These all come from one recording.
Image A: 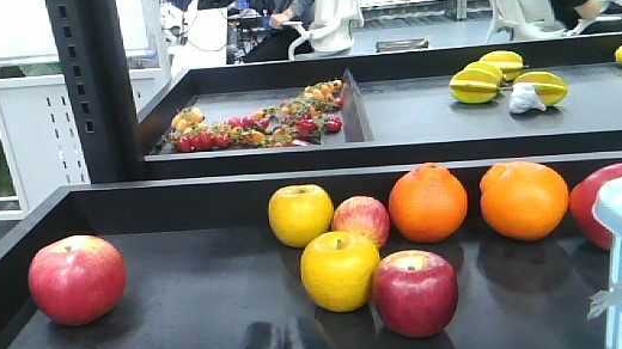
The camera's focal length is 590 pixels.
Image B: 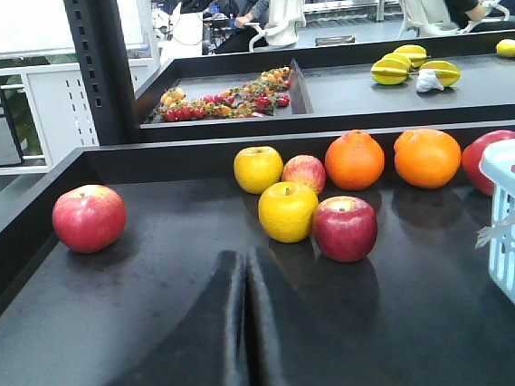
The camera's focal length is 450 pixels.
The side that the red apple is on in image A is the right.
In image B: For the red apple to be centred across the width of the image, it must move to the left.
